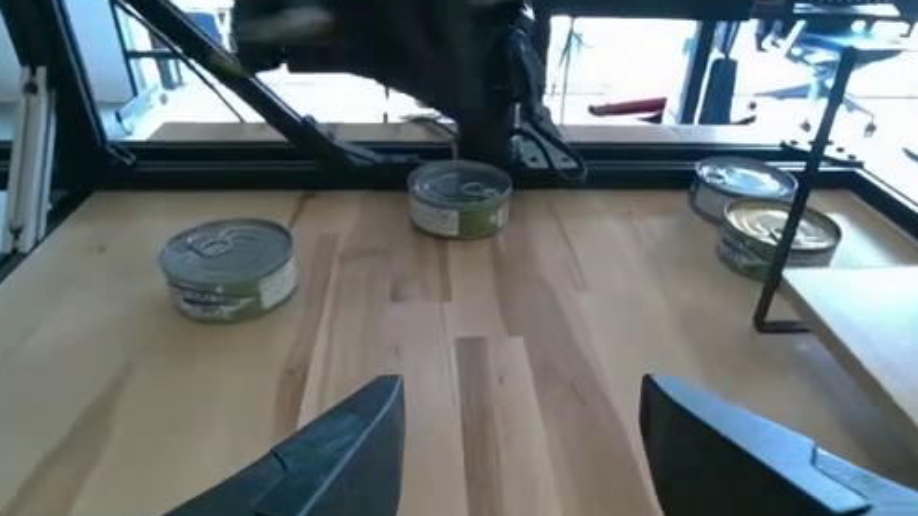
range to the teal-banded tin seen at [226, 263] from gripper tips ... 33.2 cm.
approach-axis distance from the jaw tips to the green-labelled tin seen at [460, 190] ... 39.5 cm.
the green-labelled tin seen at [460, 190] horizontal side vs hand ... Left.
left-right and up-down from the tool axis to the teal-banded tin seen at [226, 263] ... 17.2 cm left; 6.2 cm down.
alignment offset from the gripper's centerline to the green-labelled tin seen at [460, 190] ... 2.3 cm left; 3.8 cm down.
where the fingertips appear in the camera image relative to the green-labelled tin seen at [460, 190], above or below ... Below.
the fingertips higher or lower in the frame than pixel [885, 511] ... Higher.
